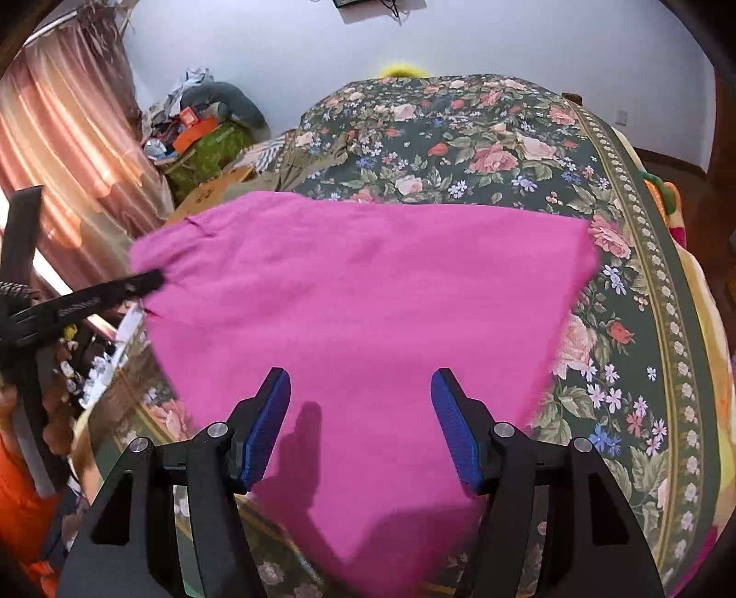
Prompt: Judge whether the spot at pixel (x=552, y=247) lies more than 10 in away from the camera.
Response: no

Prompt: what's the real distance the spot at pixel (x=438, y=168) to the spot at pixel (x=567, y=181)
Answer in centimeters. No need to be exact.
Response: approximately 16 cm

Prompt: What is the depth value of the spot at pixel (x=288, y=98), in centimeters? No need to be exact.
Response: approximately 130 cm

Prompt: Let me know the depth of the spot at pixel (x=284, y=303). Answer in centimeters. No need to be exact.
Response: approximately 17 cm

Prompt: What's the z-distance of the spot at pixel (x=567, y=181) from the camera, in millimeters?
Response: approximately 228 mm

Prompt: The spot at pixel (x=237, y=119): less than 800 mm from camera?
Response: no

